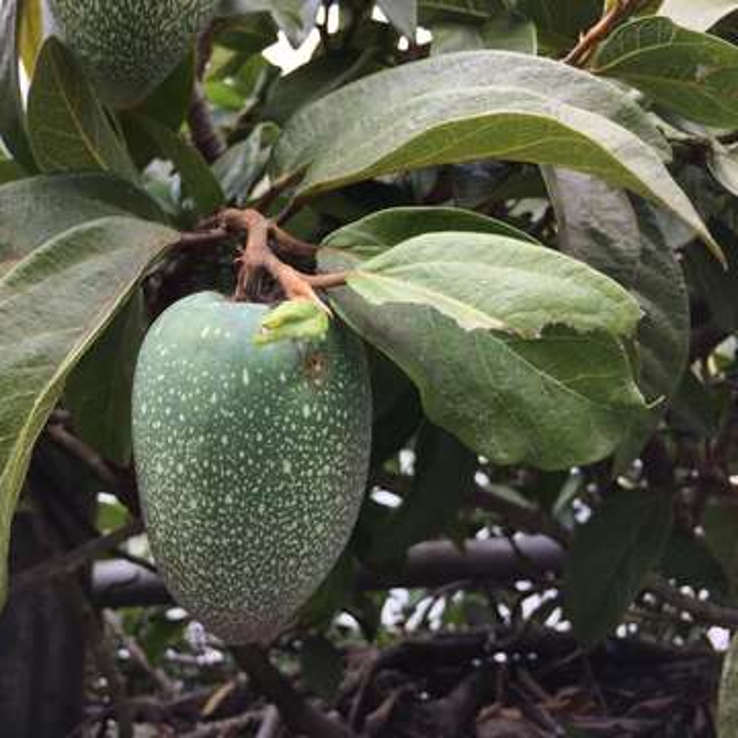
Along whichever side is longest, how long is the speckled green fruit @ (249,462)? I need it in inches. 3.1
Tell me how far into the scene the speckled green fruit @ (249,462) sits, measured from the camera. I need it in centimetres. 45.8
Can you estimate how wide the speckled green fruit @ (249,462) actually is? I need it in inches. 2.2
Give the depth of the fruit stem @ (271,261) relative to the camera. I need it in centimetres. 47.9
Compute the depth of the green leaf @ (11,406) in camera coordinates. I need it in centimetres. 46.0
